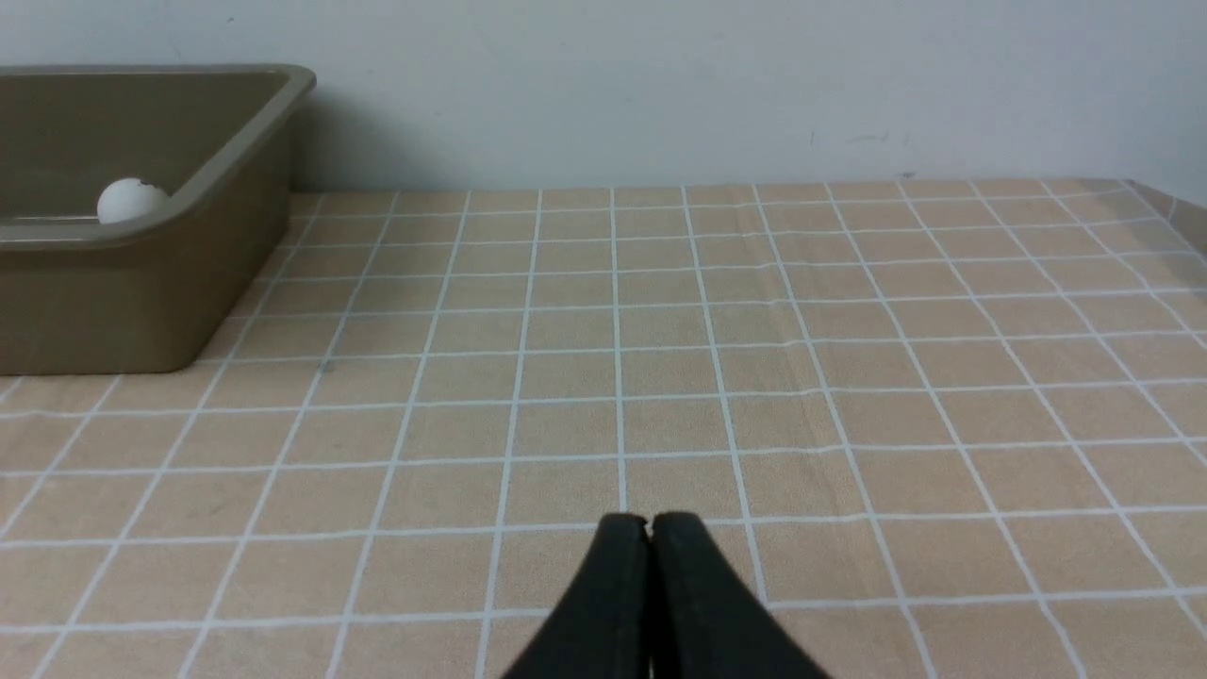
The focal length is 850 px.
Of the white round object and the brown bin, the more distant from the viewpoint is the white round object.
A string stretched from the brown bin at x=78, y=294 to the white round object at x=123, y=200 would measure 15 centimetres.
